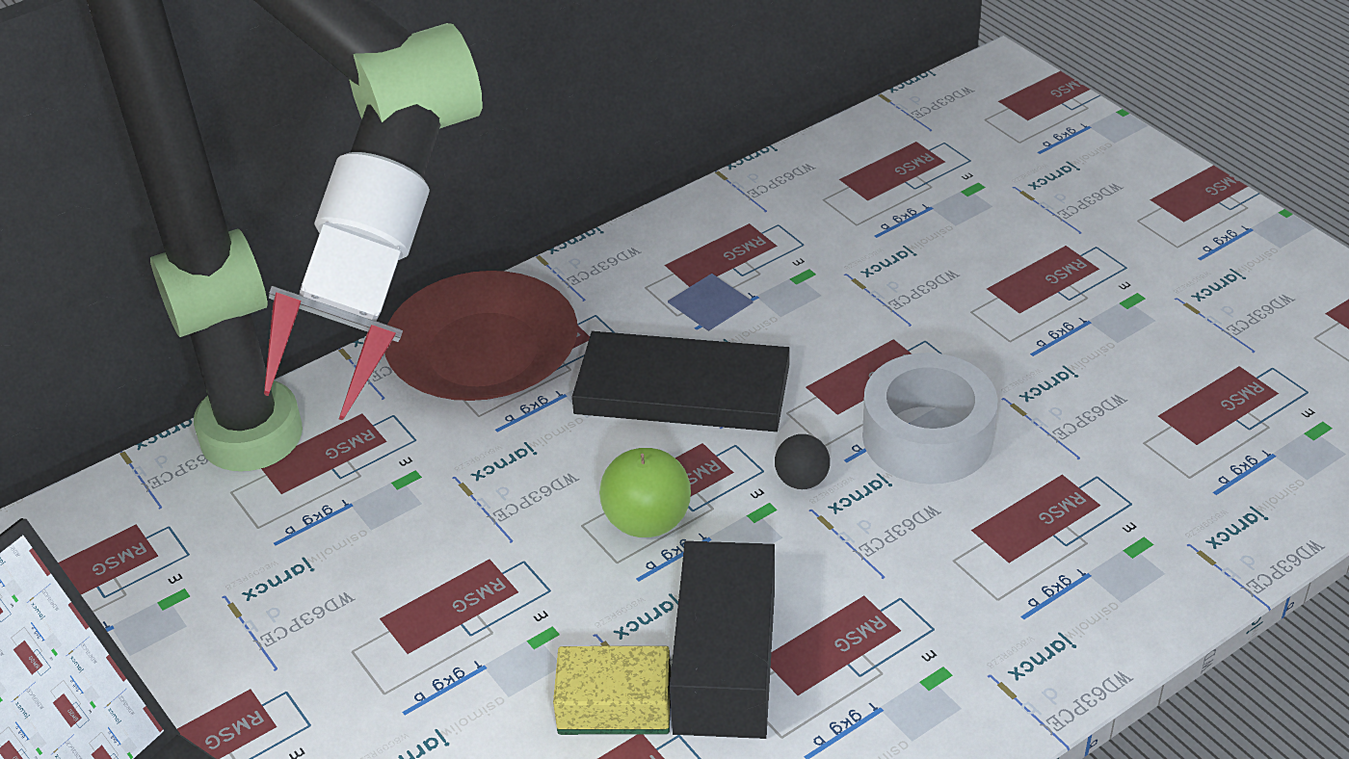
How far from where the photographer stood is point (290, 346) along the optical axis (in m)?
1.770

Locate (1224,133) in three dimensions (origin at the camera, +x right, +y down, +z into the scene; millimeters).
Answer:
(972, -435, 3274)

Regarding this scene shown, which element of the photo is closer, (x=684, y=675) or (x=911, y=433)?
(x=684, y=675)

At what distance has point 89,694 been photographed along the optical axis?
1362 millimetres

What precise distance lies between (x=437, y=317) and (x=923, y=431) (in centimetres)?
48.6

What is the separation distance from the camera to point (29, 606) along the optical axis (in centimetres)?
133.5

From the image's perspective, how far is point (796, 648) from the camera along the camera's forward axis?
146.0 cm

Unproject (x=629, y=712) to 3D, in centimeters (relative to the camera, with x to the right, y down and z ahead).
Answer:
(-3.4, 24.9, 138.6)

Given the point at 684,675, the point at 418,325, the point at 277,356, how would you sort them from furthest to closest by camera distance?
1. the point at 418,325
2. the point at 684,675
3. the point at 277,356

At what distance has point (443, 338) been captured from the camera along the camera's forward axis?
68.47 inches

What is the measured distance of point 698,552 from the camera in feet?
4.778

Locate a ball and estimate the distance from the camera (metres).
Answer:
[802, 461], 1.552 metres

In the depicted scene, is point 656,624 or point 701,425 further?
point 701,425

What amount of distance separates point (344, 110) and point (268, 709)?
54.2 cm

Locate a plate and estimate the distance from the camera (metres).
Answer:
(482, 335), 1.740 metres

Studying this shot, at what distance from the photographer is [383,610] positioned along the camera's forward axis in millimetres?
1506

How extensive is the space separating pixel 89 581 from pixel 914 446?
0.699 meters

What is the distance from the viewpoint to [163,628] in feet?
4.925

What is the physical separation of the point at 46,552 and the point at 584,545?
0.432m
